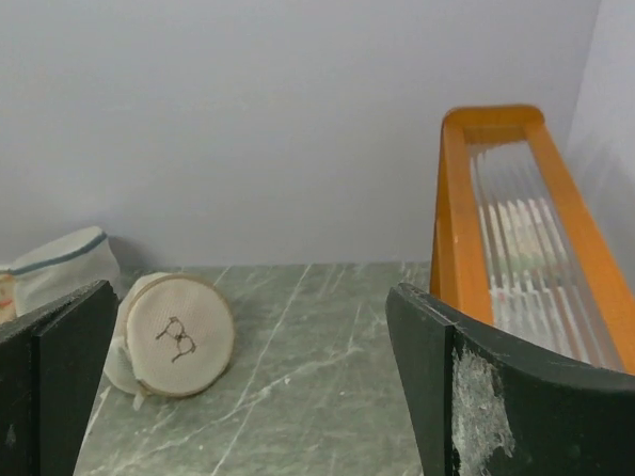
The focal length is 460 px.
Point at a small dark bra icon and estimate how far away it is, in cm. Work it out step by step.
Pixel: (175, 330)
Endpoints: (165, 327), (185, 354)
Size in pixels = √((185 − 165)² + (354 − 327)²) = 34 px
Physical size ≈ 4.6 cm
Distance from the camera = focal length × physical size / size in pixels = 460 × 4.6 / 34 = 62.2 cm
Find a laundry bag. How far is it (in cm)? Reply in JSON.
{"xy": [72, 263], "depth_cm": 72.3}
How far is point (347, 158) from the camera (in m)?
0.719
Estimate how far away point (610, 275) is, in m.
0.317
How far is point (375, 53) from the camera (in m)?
0.626
